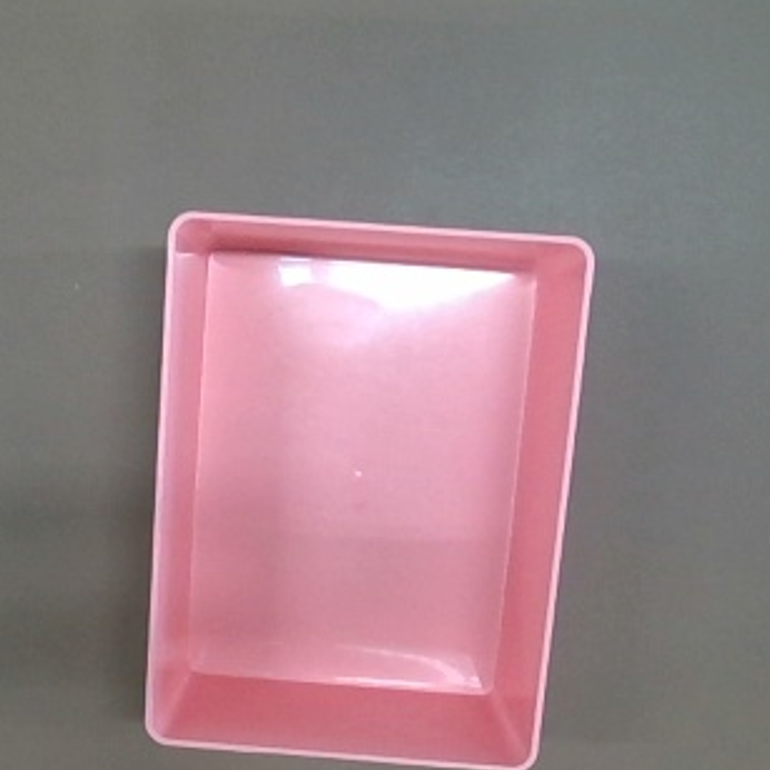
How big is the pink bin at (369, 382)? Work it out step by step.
True span ≈ 32.6 cm
Edges: (346, 757), (382, 226)
Span in the image = √((382 - 346)² + (757 - 226)²) = 532 px
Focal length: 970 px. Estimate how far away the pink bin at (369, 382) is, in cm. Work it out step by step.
Distance from the camera = focal length · true span / span in the image = 970 · 32.6 / 532 = 59.4 cm
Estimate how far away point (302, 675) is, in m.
0.699
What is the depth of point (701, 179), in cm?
62.2
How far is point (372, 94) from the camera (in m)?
0.625
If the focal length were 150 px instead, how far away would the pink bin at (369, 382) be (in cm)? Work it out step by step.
Distance from the camera = focal length · true span / span in the image = 150 · 32.6 / 532 = 9.2 cm
